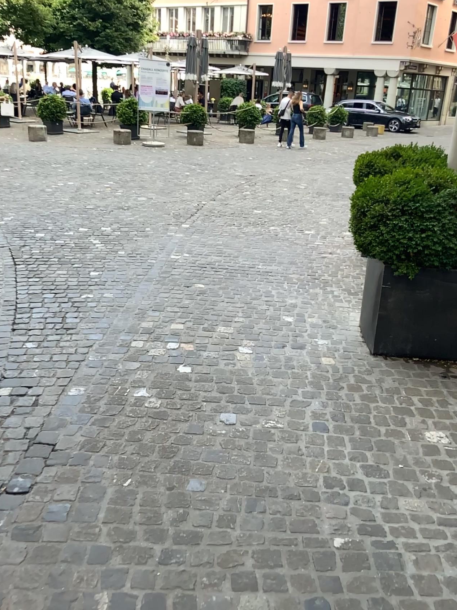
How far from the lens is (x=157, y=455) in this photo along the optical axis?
99.9 inches

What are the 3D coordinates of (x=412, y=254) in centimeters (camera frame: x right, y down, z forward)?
(107, -29, 336)

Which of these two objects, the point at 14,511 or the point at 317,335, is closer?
the point at 14,511

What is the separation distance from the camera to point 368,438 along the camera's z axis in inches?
107

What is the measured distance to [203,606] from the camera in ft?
5.85

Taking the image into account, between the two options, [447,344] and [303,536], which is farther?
[447,344]

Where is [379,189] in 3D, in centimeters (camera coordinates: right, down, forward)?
(92, -70, 351)

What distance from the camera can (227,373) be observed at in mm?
3343

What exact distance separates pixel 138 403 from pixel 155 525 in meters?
0.92

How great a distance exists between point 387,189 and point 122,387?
1.93 meters

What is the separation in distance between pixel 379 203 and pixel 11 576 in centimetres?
271

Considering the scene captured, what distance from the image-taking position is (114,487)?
2311mm

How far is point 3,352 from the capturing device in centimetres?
350

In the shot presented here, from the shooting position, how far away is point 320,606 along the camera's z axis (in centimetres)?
180

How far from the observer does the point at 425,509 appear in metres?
2.24

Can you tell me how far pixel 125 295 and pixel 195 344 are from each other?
1093 millimetres

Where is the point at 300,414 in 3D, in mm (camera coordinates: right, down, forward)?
(364, 549, 2920)

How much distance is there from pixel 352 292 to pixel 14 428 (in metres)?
2.99

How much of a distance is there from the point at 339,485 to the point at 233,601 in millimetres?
739

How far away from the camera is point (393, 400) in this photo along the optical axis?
3.08 m

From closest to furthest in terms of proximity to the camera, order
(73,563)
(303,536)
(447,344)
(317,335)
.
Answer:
(73,563)
(303,536)
(447,344)
(317,335)

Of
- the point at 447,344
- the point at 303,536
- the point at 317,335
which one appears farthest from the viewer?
the point at 317,335
